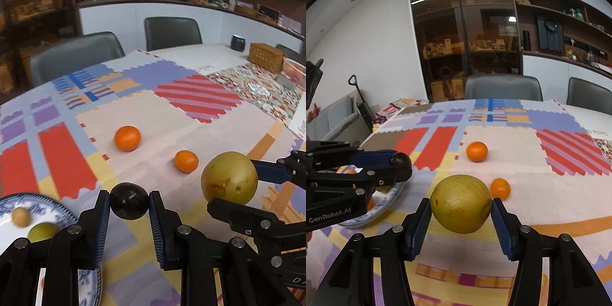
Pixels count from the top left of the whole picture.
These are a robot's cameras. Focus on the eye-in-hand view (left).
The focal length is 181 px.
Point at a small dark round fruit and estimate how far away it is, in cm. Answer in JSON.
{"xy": [129, 204], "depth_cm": 10.9}
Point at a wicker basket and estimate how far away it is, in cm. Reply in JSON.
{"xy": [267, 57], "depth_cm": 54.3}
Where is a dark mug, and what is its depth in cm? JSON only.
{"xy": [238, 42], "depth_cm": 71.4}
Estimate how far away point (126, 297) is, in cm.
14.2
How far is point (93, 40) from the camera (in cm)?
58.2
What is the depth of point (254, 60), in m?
0.605
